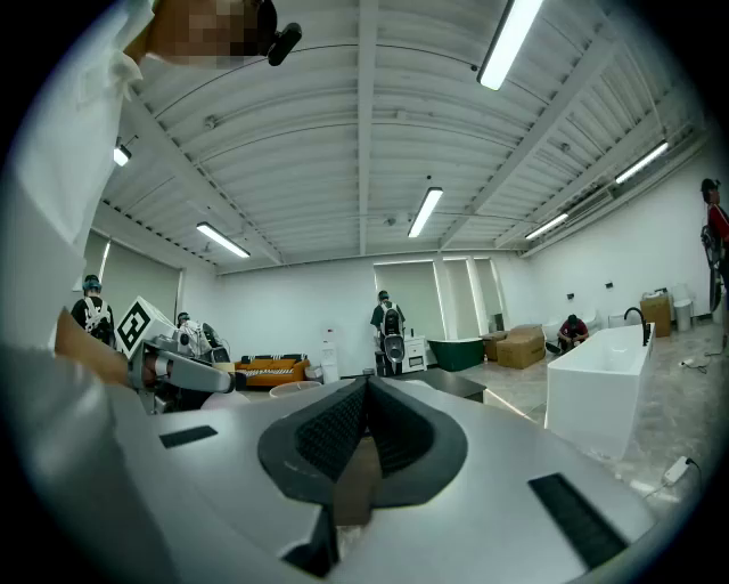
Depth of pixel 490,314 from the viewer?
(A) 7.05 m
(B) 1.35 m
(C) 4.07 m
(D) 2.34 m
(C) 4.07 m
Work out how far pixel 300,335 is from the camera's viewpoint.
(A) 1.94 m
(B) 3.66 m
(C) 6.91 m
(B) 3.66 m
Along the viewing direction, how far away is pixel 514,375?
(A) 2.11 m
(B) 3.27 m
(A) 2.11 m
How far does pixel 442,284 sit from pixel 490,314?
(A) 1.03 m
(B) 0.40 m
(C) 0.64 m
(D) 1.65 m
(D) 1.65 m
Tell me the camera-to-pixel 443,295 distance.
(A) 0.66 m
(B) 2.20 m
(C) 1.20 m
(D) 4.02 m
(D) 4.02 m
